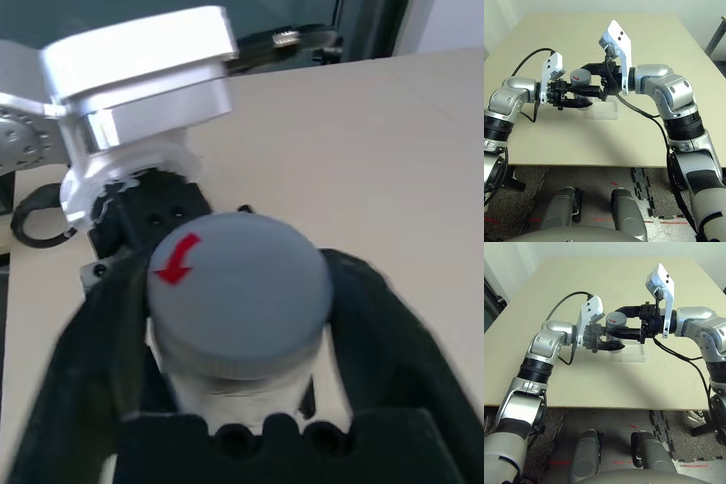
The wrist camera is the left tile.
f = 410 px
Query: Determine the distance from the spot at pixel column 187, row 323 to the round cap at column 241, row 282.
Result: ~19 millimetres
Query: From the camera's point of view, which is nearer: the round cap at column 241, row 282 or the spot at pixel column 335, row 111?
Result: The round cap at column 241, row 282 is closer to the camera.
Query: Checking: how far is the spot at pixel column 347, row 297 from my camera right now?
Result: The depth is 104 millimetres.
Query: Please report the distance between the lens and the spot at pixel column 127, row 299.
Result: Looks like 95 millimetres.
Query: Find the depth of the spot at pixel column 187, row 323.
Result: The depth is 101 millimetres.
